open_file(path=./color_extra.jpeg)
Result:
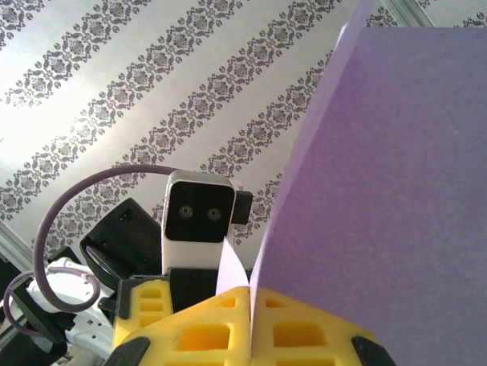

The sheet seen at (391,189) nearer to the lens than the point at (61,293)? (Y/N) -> Y
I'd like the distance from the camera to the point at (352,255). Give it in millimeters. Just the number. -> 159
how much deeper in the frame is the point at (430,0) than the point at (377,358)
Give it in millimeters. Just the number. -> 573
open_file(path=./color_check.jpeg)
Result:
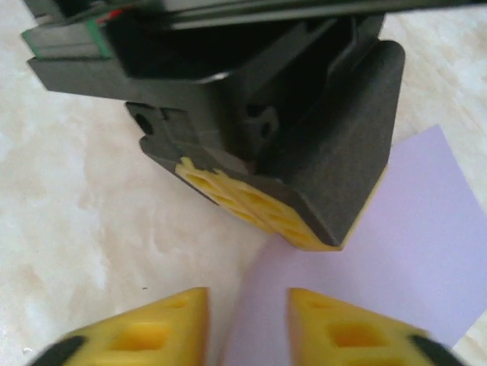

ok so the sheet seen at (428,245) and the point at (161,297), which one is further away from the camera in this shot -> sheet seen at (428,245)
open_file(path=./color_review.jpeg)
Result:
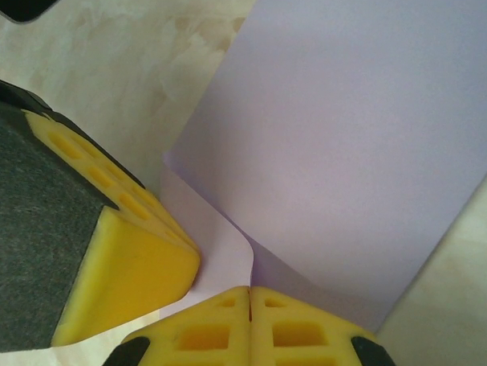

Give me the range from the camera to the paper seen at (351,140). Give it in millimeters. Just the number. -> 94
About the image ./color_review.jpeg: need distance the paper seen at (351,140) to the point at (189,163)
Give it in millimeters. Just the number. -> 62
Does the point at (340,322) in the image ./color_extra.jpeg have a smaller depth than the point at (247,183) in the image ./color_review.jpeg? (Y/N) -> Y
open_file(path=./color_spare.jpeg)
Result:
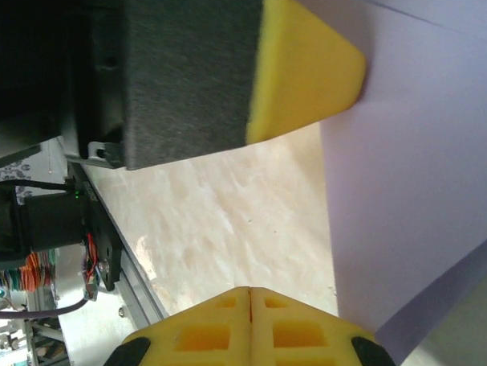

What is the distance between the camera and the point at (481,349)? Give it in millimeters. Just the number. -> 77
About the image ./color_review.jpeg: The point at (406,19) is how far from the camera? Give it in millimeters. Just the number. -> 94
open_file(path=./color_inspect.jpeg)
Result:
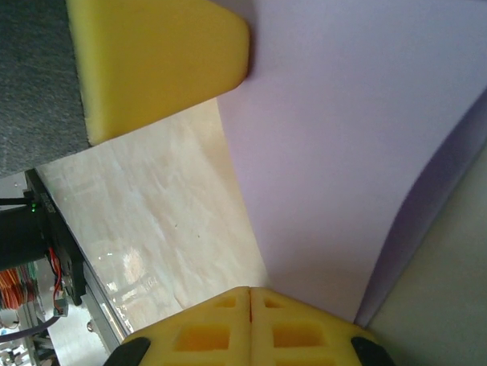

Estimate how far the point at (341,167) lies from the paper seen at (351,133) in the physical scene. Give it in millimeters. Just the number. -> 7
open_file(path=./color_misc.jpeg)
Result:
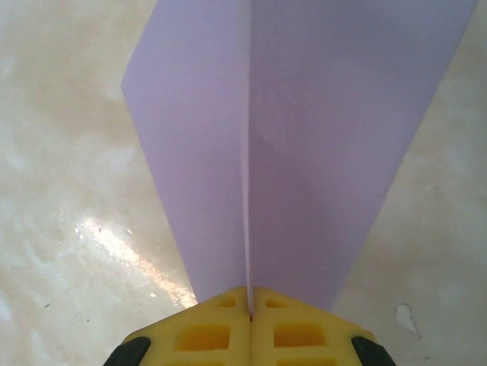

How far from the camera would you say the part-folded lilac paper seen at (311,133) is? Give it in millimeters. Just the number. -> 103
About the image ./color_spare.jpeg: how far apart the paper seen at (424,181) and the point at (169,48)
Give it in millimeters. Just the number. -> 73
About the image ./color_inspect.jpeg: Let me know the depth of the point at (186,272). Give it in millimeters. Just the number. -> 131
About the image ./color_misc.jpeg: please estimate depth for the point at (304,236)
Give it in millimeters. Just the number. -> 103
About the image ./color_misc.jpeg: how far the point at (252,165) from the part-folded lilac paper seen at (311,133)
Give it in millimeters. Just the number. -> 22
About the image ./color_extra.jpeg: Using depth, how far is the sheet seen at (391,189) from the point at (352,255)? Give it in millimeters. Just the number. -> 42
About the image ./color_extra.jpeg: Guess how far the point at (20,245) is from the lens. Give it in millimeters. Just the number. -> 513
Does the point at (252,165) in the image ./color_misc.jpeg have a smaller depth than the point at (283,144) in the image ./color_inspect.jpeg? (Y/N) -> N
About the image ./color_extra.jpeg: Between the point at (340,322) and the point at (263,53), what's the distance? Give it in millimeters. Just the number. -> 558
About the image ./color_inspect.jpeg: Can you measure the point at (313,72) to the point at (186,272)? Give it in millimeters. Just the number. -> 96
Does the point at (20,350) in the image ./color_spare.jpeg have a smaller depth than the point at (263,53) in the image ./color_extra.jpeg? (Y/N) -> N
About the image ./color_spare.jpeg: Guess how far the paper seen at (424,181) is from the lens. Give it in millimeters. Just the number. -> 84
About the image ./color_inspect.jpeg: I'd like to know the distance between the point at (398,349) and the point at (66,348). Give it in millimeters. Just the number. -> 631
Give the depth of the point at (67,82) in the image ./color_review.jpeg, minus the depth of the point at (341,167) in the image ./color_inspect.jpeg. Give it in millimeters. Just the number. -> 128
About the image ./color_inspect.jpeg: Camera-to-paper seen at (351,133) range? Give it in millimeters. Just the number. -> 62
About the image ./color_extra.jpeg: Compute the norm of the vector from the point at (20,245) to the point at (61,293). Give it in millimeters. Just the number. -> 198
